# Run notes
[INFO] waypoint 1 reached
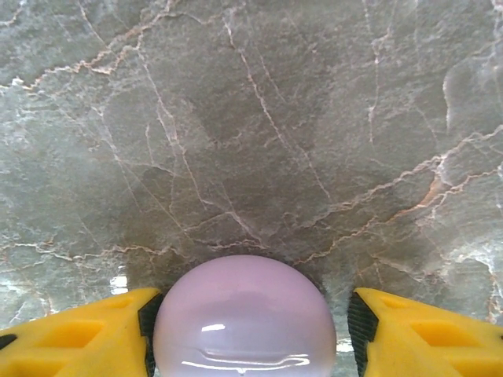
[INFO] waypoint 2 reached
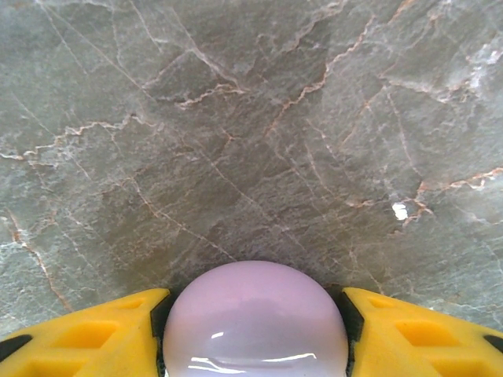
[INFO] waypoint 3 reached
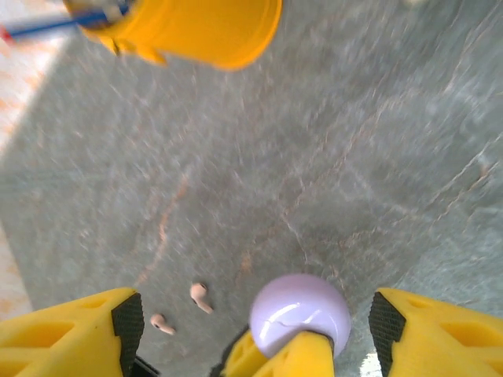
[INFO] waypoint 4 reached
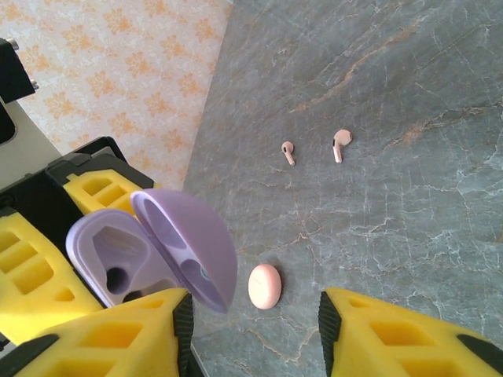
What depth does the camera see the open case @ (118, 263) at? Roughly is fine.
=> 9 cm
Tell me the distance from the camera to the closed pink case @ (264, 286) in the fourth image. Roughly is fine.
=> 34 cm
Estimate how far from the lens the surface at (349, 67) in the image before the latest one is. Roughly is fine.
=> 21 cm
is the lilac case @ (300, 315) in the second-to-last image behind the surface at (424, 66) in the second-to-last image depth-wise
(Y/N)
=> N
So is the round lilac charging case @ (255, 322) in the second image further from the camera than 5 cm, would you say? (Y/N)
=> Y
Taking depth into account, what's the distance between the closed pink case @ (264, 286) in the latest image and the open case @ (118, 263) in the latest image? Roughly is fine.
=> 26 cm
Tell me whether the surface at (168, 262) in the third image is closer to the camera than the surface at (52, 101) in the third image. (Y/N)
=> Y
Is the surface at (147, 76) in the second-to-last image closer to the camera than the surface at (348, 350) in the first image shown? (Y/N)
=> N
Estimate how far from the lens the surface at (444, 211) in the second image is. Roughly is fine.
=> 8 cm
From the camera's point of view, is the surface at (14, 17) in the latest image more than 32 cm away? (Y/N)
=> Y
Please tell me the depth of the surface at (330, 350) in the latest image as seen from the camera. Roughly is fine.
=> 8 cm
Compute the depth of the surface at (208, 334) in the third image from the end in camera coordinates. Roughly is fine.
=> 7 cm
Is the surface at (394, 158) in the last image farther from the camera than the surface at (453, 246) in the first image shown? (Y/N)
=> Y
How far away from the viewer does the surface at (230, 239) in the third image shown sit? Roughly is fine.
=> 29 cm
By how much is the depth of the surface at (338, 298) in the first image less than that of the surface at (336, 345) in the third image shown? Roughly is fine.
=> 5 cm
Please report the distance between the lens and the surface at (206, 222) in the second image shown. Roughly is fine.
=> 8 cm
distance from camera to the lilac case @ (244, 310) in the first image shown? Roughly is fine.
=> 7 cm
